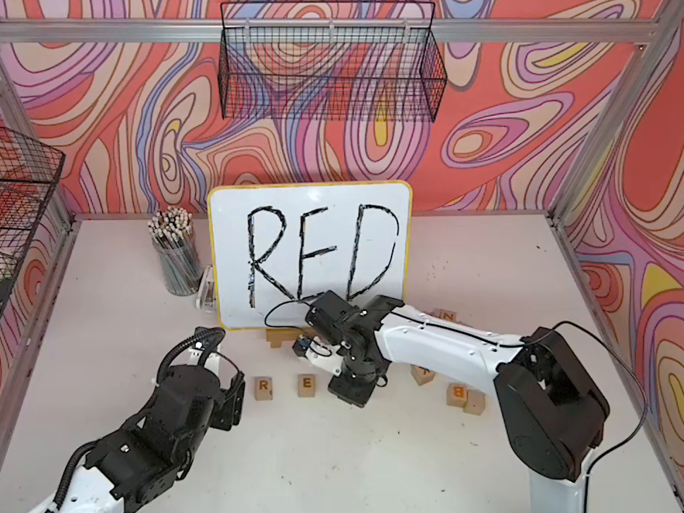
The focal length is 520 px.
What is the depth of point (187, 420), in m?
0.599
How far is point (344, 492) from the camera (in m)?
0.837
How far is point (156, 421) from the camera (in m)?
0.598
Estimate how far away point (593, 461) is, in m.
0.542
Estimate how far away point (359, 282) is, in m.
0.936
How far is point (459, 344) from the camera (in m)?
0.575
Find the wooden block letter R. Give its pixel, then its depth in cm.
(264, 388), 91.8 cm
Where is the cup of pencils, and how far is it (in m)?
(172, 231), 0.947 m
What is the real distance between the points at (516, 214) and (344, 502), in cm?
81.3
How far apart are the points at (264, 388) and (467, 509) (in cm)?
38.3
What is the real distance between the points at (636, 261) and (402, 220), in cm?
49.0
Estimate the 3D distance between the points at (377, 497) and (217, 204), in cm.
54.4
